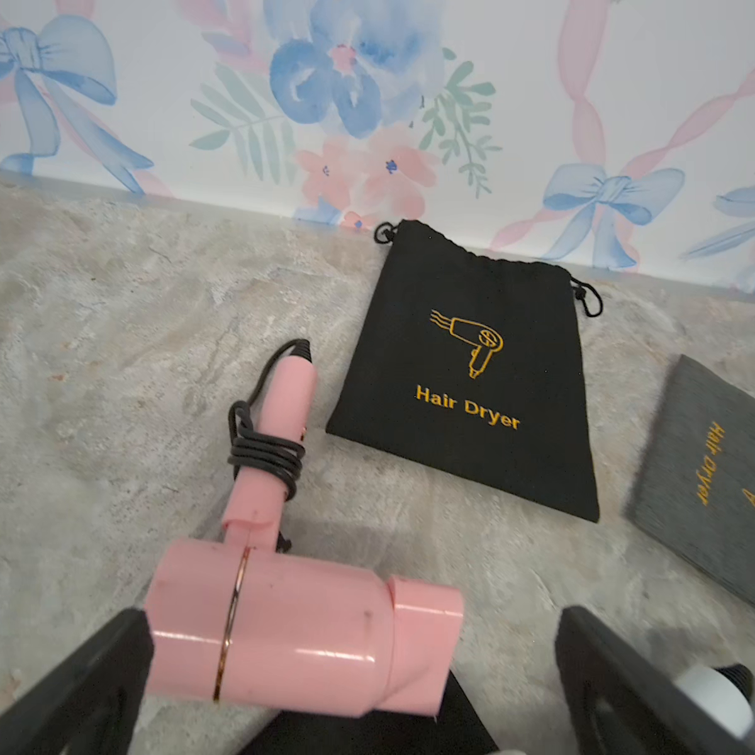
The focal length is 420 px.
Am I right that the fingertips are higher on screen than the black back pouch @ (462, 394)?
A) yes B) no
B

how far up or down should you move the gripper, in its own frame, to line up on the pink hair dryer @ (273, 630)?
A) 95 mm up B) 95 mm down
B

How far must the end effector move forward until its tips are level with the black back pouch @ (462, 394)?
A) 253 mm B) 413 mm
A

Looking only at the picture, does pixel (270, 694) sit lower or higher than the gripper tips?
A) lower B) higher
A

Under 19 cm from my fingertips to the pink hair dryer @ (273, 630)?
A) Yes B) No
A

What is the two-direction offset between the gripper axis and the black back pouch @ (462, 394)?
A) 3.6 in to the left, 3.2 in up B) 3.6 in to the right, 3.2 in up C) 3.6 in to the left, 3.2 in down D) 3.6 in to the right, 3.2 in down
D

